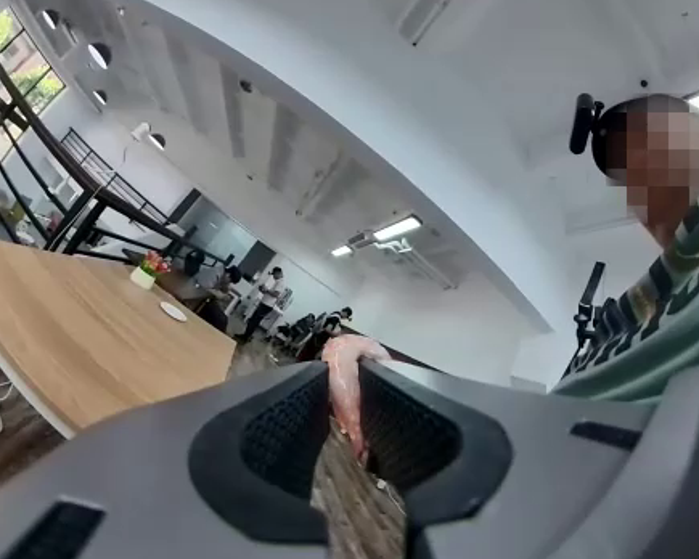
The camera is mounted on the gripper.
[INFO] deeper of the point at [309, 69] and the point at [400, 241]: The point at [400, 241]
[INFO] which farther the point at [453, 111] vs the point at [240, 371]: The point at [240, 371]
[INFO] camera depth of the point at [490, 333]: 305 cm
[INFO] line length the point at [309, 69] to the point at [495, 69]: 158 cm
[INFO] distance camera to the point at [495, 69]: 140 cm
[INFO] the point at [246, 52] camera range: 105 cm
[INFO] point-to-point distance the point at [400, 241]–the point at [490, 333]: 187 cm
